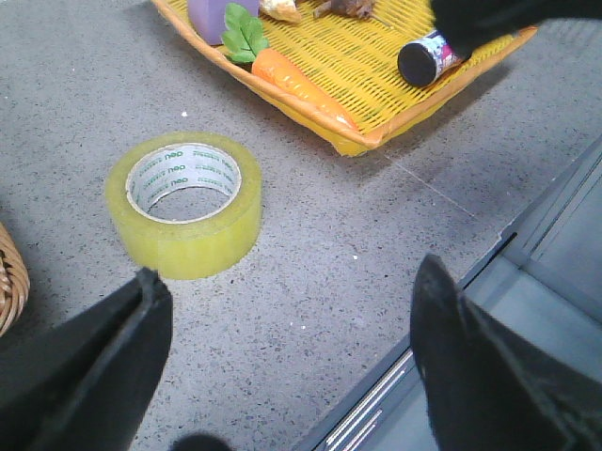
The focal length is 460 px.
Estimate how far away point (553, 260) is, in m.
1.217
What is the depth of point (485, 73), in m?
0.534
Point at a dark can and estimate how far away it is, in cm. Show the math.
Position in the image: (428, 58)
Edge pixels: (413, 40), (440, 76)
Apparent size = √((440 - 413)² + (76 - 40)²) = 45 px
Actual size ≈ 4.4 cm
Depth = focal length · actual size / apparent size = 460 · 4.4 / 45 = 45.0 cm
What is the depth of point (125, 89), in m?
0.484
